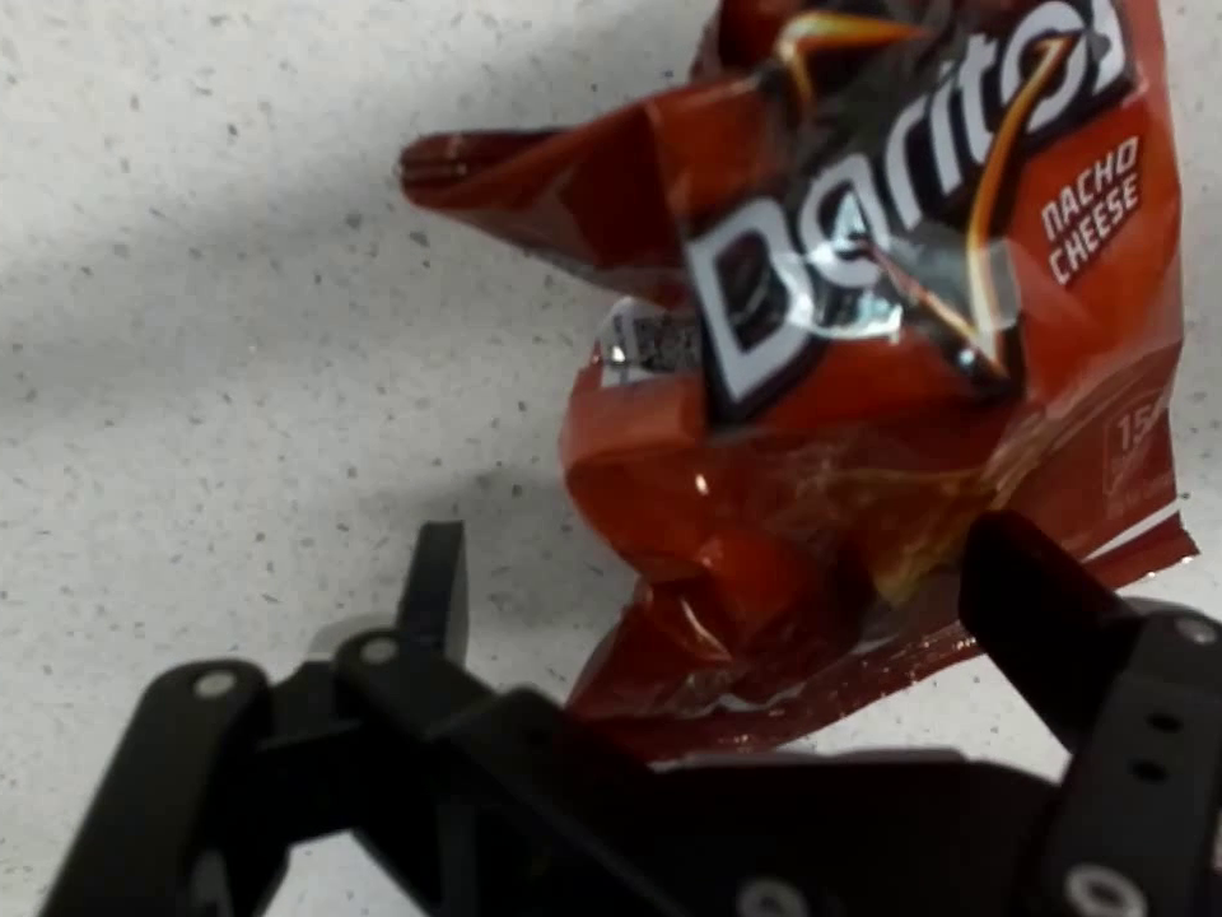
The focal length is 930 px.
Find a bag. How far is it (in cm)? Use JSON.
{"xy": [868, 218], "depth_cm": 10.9}
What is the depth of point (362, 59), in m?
0.157
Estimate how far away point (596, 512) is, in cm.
13.4
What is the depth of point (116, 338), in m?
0.180
